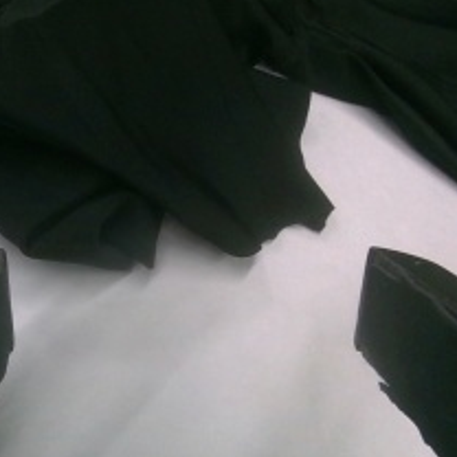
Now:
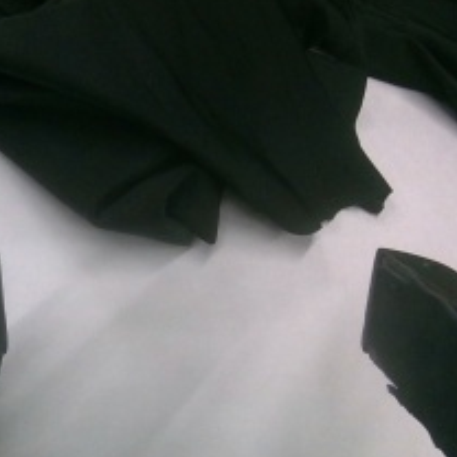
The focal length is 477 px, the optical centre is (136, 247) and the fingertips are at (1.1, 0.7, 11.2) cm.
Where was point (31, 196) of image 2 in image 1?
out of view
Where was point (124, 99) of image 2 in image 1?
[57, 125]
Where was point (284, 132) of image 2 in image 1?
[224, 154]
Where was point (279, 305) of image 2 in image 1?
[221, 328]
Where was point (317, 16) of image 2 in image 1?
[260, 32]
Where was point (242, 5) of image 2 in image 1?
[179, 27]
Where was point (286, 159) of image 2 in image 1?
[226, 181]
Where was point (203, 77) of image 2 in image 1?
[139, 101]
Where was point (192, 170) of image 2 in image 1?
[127, 196]
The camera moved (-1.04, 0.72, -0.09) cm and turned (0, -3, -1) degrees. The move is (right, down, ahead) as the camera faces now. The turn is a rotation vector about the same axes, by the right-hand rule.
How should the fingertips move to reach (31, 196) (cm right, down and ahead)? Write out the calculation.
Same point in image 1: out of view, so can't triangulate
Estimated depth ≈ 13.8 cm
Right of the camera = (x − centre x) × depth ÷ focal length = (31 − 136) × 13.8 ÷ 477 = -3.0 cm
Down from the camera = (y − centre y) × depth ÷ focal length = (196 − 247) × 13.8 ÷ 477 = -1.5 cm
Offset = (right, down, depth) − fingertips = (-3.0, -1.5, 13.8) − (1.1, 0.7, 11.2) = (-4.1, -2.2, 2.6) cm
Is that point where the fingertips would close? no
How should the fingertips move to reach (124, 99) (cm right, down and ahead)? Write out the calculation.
Same point in image 1: (57, 125)
Lens distortion: small
With the camera's turn undone = (57, 125) rotated by (0, 3, 1) degrees = (85, 125)
Parallax in x = 85 − 124 = -39 px
Pixels from centre = 85 − 136 = -51 px
Depth = (focal length × move right − pixels from centre × move ahead) ÷ parallax = (477 × (-1.04) − (-51) × (-0.09)) ÷ (-39) = (-496.08 − 4.59) ÷ (-39) = -500.67 ÷ (-39) = 12.8 cm
Right of the camera = (x − centre x) × depth ÷ focal length = (124 − 136) × 12.8 ÷ 477 = -0.3 cm
Down from the camera = (y − centre y) × depth ÷ focal length = (99 − 247) × 12.8 ÷ 477 = -4.0 cm
Offset = (right, down, depth) − fingertips = (-0.3, -4.0, 12.8) − (1.1, 0.7, 11.2) = (-1.4, -4.7, 1.6) cm
Is that point where the fingertips would close? no
